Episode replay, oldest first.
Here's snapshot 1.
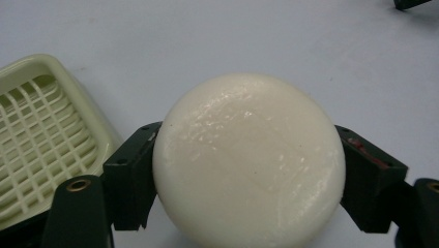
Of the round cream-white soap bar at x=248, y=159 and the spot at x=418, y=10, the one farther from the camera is the spot at x=418, y=10.
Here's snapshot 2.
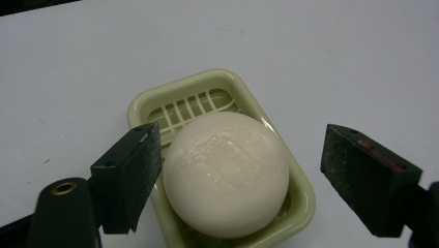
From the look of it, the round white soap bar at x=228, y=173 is 10.9 centimetres from the camera.
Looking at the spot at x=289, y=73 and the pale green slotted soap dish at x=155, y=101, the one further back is the spot at x=289, y=73.
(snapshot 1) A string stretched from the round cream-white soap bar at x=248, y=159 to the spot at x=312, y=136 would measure 2.2 centimetres.
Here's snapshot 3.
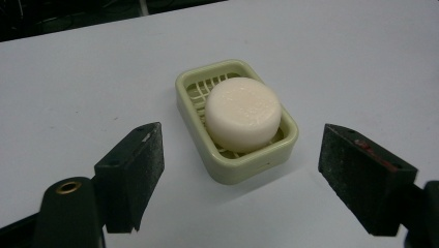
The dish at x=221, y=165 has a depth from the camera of 17.9 centimetres.
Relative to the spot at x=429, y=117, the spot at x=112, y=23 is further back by 7.7 centimetres.
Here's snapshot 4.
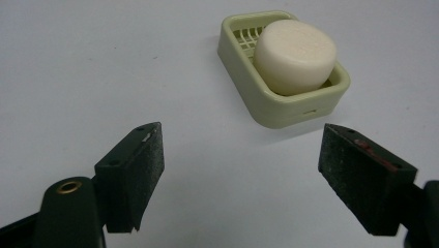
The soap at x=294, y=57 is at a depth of 17.0 centimetres.
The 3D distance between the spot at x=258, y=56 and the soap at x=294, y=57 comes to 2.9 centimetres.
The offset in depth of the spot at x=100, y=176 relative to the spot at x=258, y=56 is -11.8 centimetres.
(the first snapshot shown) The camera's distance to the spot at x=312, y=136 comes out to 7.0 centimetres.
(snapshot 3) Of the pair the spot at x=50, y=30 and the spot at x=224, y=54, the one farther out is the spot at x=50, y=30.
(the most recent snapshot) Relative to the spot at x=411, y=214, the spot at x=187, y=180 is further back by 10.0 centimetres.
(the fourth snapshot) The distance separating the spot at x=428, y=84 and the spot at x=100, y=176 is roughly 32.4 centimetres.
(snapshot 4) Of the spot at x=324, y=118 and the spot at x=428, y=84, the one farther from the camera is the spot at x=428, y=84.
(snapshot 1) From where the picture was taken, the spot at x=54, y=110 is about 15.8 centimetres away.
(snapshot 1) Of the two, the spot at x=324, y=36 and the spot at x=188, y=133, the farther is the spot at x=324, y=36.
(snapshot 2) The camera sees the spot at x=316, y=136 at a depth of 17.9 centimetres.
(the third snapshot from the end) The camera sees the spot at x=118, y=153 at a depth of 7.1 centimetres.
